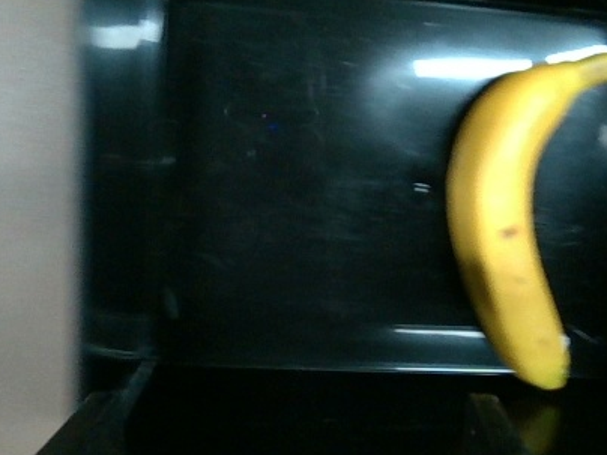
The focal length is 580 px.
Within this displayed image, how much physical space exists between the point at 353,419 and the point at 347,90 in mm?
176

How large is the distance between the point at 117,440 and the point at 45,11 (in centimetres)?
24.6

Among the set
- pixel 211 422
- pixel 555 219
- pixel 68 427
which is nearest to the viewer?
pixel 68 427

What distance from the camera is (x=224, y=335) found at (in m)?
0.344

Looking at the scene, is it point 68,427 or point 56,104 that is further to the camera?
point 56,104

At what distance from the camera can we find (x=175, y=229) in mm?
331

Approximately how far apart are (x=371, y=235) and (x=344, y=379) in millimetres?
86

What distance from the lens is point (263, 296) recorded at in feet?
1.116

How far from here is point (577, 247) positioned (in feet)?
1.121

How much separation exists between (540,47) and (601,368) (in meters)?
0.200

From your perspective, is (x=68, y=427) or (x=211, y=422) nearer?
(x=68, y=427)

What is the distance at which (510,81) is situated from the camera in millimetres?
298

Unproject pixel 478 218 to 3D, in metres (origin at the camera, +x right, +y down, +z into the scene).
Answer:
(0.091, -0.005, 0.298)

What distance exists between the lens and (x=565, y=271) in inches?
13.55

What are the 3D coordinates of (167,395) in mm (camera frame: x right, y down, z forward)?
(-72, 89, 317)

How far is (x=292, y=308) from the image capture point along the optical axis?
34.2cm

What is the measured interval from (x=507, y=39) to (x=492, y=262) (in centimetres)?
12.6

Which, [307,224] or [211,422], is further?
[307,224]

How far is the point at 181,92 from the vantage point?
1.041 ft

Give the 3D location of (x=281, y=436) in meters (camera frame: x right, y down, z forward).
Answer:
(-0.010, 0.102, 0.289)

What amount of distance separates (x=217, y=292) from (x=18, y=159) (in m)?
0.130

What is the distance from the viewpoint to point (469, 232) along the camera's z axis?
11.96 inches

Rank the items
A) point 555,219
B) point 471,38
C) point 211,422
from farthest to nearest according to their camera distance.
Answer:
point 555,219 > point 471,38 > point 211,422
